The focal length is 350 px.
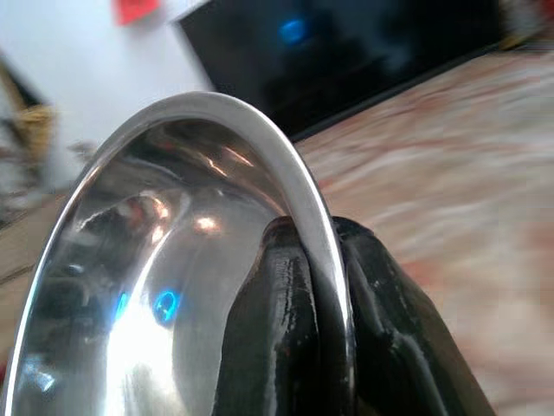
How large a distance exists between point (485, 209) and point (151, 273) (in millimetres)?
300

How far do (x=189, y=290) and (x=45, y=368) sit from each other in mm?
77

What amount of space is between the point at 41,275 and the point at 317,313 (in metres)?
0.155

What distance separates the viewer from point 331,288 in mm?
66

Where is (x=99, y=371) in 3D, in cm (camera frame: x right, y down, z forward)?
(-8.2, 7.7, 16.3)

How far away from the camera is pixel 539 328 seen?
0.203 meters

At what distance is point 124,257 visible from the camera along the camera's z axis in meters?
0.170

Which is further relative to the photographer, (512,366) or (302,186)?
(512,366)

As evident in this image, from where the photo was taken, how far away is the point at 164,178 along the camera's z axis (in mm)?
154

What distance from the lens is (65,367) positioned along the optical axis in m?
0.161

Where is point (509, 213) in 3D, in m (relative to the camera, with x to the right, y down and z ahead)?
(0.204, 0.006, 0.303)

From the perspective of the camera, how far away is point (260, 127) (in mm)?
92

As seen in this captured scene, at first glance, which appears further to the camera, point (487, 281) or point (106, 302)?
point (487, 281)

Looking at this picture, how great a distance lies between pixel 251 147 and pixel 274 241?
3.1 cm

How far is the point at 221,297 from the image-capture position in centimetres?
13.4

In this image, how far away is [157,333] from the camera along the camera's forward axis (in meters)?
0.157

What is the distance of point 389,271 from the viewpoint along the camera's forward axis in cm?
6.5

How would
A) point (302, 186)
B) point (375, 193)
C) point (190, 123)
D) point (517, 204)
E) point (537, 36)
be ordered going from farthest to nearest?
point (537, 36), point (375, 193), point (517, 204), point (190, 123), point (302, 186)

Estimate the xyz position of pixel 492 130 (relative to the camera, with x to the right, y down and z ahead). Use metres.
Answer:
(0.291, -0.101, 0.463)

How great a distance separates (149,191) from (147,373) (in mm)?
80

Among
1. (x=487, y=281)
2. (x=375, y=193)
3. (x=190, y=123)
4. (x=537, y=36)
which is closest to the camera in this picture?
(x=190, y=123)

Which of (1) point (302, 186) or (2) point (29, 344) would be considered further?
(2) point (29, 344)

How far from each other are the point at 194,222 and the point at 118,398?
0.086 meters
